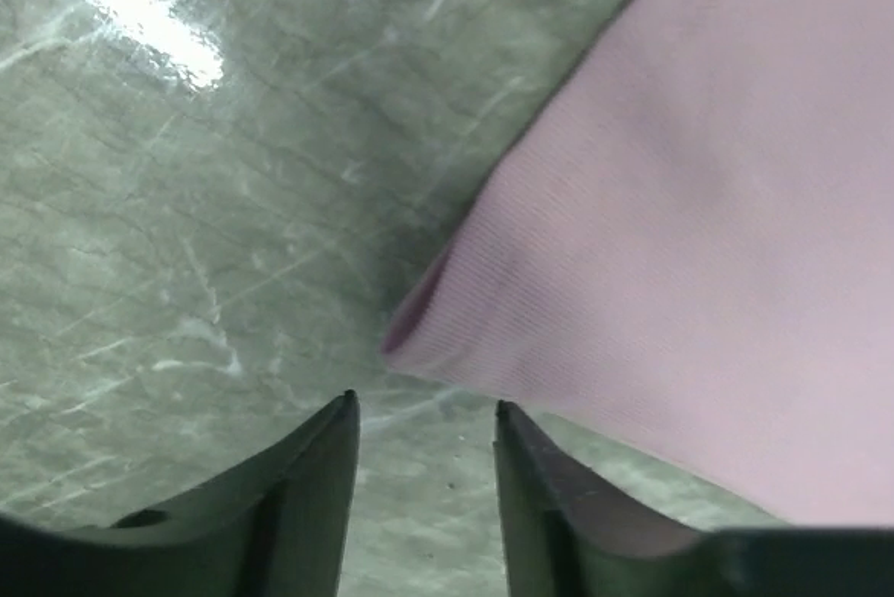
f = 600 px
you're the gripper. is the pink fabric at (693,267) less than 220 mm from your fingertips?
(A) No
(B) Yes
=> (B)
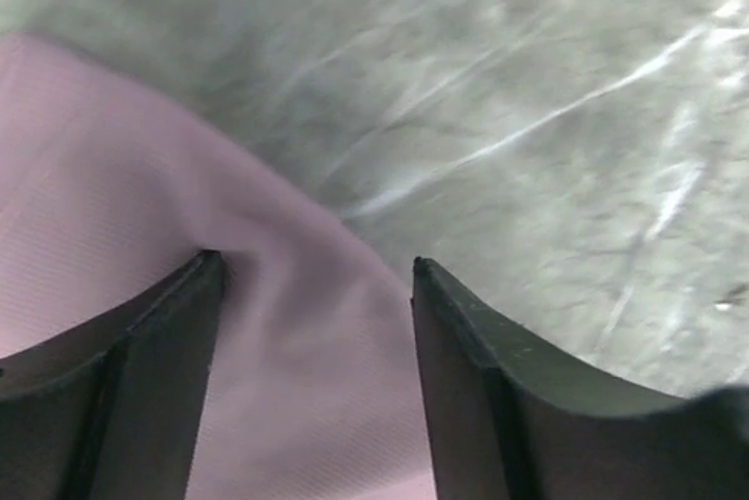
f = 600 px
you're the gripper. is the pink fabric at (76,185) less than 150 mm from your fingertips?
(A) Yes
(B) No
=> (A)
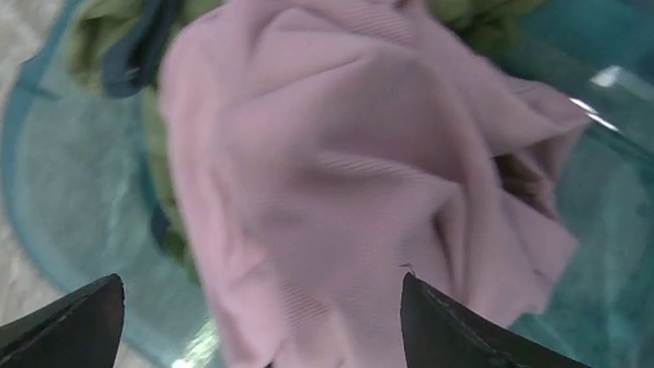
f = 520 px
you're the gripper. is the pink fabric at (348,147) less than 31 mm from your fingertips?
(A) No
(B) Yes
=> (A)
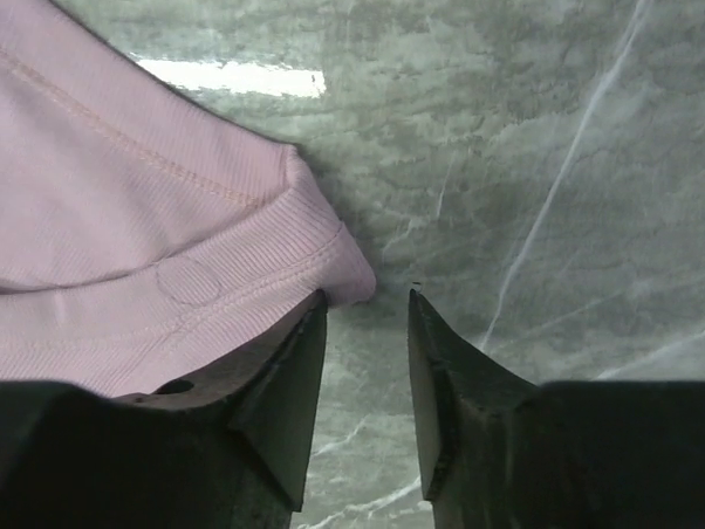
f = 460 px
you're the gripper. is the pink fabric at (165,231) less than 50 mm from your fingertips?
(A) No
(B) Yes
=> (A)
